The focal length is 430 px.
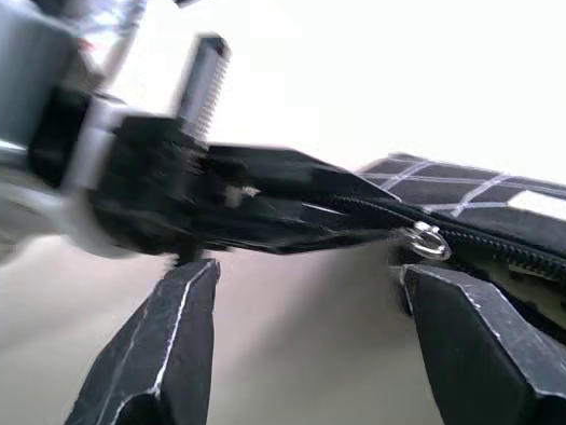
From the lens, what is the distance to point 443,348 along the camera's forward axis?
0.263 feet

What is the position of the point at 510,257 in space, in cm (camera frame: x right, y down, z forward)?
(5.8, 1.2, 10.9)

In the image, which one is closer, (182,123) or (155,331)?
(155,331)

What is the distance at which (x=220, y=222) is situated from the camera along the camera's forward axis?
0.13 metres

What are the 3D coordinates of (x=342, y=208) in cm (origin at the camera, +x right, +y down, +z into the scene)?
(1.7, -0.1, 12.7)

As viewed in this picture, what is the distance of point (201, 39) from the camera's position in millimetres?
134

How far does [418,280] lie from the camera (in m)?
0.10

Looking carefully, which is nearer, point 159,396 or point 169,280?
point 159,396

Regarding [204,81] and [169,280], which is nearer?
[169,280]

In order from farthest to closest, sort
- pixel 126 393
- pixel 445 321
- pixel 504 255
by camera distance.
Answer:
pixel 504 255
pixel 445 321
pixel 126 393

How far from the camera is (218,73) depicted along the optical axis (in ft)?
0.45

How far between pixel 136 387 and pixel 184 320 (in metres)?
0.01

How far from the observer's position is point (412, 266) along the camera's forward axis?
4.45 inches

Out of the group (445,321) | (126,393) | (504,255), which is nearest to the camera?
(126,393)

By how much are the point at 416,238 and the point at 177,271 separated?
0.07 m

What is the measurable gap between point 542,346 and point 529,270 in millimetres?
49

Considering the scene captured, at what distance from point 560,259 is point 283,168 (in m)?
0.07

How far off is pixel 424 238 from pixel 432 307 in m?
0.04

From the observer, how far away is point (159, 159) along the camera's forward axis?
0.11 metres

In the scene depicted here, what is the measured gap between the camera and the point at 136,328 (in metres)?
0.07

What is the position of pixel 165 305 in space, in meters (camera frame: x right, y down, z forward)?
(-0.020, 0.016, 0.073)

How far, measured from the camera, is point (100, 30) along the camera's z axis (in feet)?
0.34

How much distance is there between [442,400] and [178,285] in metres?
0.06
